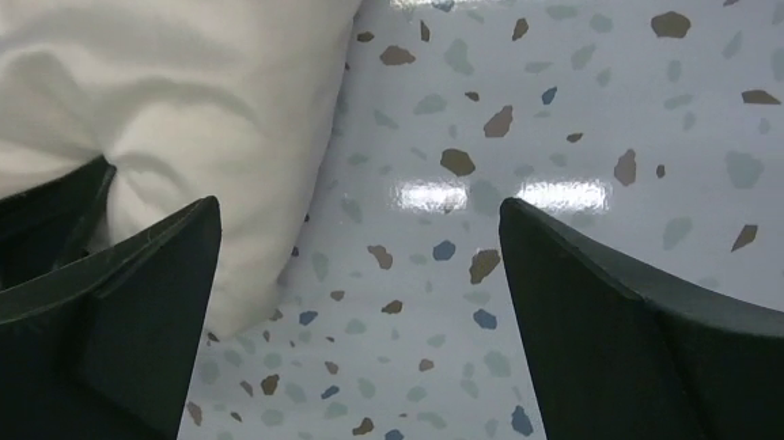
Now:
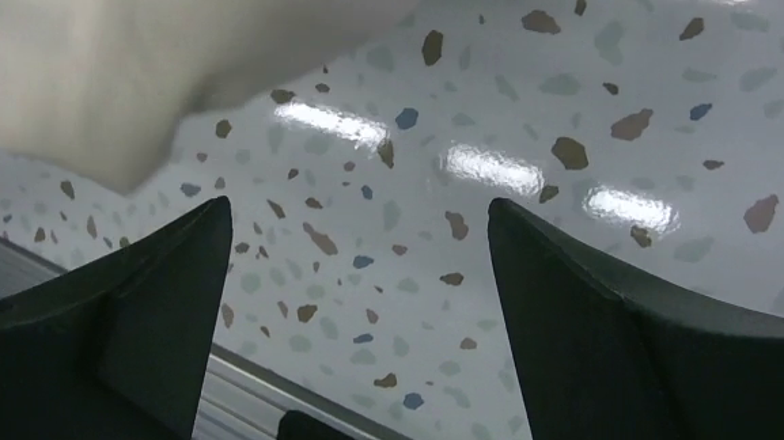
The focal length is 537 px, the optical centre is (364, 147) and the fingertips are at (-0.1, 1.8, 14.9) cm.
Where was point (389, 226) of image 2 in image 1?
[322, 276]
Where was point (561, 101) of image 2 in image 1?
[435, 118]
